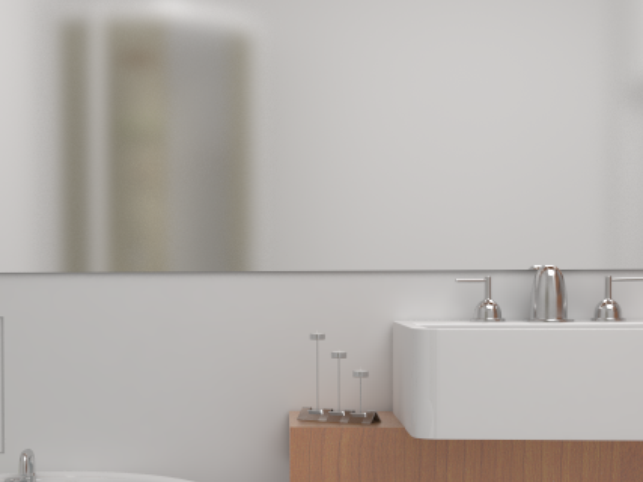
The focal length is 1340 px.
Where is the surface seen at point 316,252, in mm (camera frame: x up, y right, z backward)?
(-27, -12, -3193)

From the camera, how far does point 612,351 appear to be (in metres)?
2.67

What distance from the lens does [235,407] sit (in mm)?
3186

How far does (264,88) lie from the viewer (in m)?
3.20

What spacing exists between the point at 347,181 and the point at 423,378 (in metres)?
0.69

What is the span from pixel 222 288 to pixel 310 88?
1.70 feet

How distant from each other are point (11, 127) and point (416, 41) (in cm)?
98

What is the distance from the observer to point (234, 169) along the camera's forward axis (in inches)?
126

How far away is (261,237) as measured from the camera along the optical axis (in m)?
3.19

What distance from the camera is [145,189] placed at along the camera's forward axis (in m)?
3.19

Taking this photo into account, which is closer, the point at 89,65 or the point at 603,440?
the point at 603,440

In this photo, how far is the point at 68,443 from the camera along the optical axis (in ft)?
10.4

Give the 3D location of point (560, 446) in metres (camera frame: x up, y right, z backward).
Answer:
(-0.43, 0.50, -2.84)

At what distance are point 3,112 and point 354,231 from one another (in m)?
0.89

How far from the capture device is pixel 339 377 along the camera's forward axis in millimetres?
3194

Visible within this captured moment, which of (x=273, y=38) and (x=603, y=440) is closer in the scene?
(x=603, y=440)

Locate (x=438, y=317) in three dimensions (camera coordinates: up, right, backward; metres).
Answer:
(-0.18, 0.27, -3.21)

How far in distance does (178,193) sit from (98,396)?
0.53m

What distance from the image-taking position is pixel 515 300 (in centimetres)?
321

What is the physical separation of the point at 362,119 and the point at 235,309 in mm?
538
